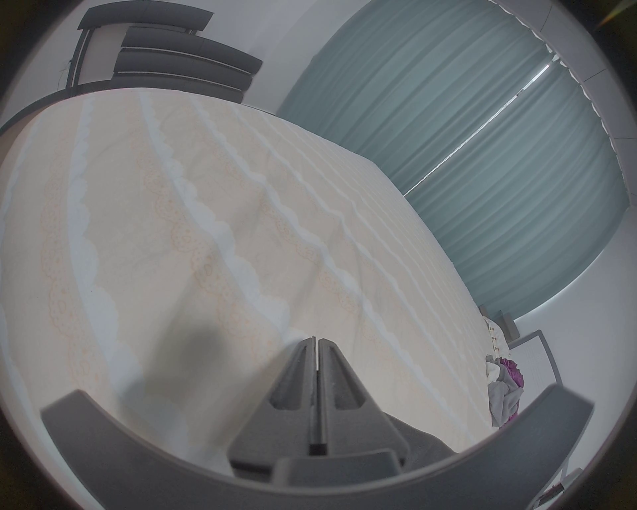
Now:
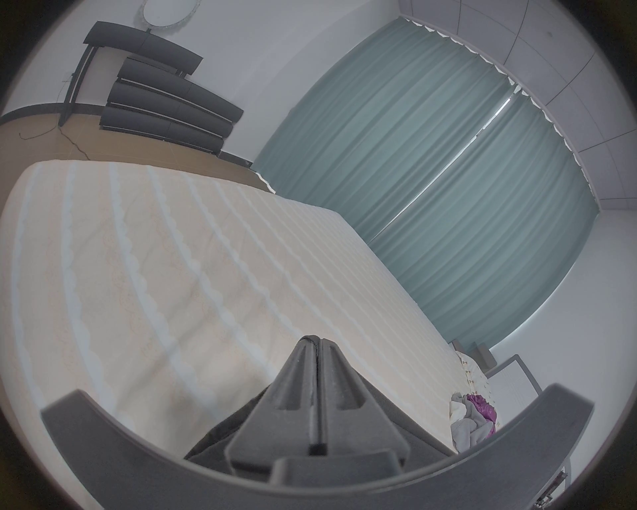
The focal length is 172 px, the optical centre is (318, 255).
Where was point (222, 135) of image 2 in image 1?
[241, 88]
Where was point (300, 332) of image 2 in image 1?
[378, 265]
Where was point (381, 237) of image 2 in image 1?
[417, 190]
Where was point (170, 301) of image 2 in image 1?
[233, 212]
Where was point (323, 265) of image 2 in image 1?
[378, 204]
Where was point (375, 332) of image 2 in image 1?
[431, 279]
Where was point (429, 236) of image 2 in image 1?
[467, 194]
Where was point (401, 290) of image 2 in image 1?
[438, 247]
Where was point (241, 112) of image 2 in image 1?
[260, 62]
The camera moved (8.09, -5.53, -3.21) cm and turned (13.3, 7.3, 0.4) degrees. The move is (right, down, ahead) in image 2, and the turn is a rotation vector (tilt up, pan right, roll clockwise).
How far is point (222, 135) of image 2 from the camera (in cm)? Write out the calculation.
Same point in image 1: (241, 88)
Lens distortion: too large to triangulate
Estimated depth ≈ 146.3 cm
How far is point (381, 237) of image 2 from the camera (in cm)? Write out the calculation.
Same point in image 1: (417, 190)
Lens distortion: too large to triangulate
Estimated depth ≈ 146.2 cm
